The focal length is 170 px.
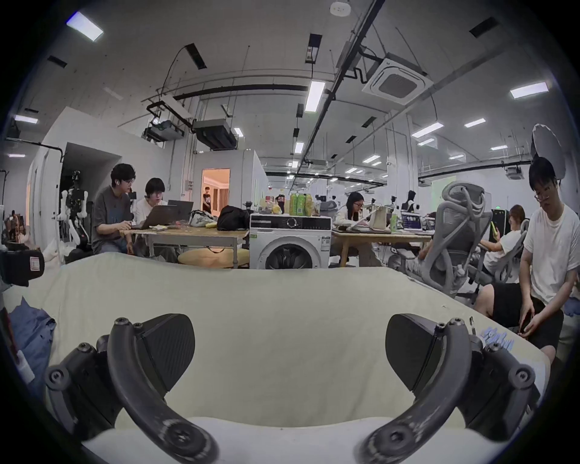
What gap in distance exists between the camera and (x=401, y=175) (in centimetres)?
523.1

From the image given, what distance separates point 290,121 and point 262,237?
7497mm

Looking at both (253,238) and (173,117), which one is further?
(173,117)

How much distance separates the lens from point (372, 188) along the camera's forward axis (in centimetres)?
759.3

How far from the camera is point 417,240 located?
1230 mm

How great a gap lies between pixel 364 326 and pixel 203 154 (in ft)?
22.76

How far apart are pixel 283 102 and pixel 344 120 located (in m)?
2.85

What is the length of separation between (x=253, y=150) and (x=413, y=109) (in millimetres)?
6335

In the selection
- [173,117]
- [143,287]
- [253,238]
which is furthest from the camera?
[173,117]

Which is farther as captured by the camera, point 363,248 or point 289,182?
point 289,182

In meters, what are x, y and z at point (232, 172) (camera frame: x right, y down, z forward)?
(-2.076, -2.163, 5.754)

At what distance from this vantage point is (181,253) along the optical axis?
1496mm

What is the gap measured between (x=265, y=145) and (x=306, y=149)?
6.562 ft

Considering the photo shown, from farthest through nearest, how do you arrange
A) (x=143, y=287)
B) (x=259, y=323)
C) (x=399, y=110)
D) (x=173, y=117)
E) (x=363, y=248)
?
1. (x=399, y=110)
2. (x=173, y=117)
3. (x=363, y=248)
4. (x=143, y=287)
5. (x=259, y=323)

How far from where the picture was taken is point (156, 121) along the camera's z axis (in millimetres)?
3440

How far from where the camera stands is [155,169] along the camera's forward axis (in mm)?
4303

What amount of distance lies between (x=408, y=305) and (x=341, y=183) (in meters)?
8.20

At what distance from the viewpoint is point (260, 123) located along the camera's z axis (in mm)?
6776

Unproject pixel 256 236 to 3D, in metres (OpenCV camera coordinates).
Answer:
(-0.237, 0.031, 1.183)

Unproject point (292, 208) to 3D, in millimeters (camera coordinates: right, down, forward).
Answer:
(21, -169, 1202)

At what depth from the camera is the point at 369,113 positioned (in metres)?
5.42

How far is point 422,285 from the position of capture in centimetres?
64.4
